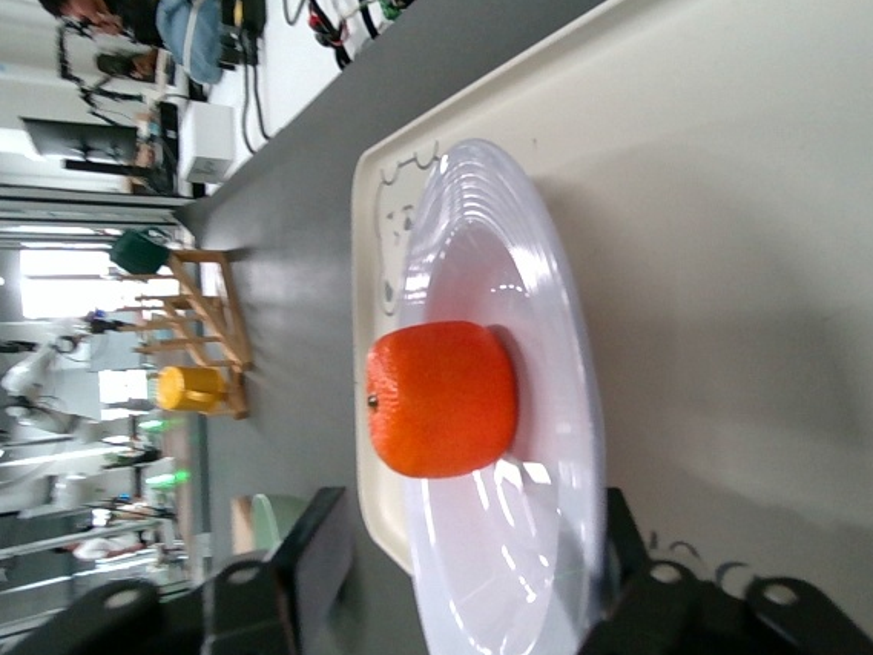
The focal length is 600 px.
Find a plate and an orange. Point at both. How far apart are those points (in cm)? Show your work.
Plate: at (530, 557), depth ≈ 22.5 cm
Orange: at (442, 401), depth ≈ 21.5 cm
Gap across the image ≈ 6.9 cm
Depth gap = 22.5 − 21.5 = 1.0 cm
Straight-line distance = √(gap across the image² + depth gap²) = √(6.9² + 1.0²) = 7.0 cm
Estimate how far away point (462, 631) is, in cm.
23.2
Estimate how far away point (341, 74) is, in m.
0.482
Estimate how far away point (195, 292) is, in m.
0.975
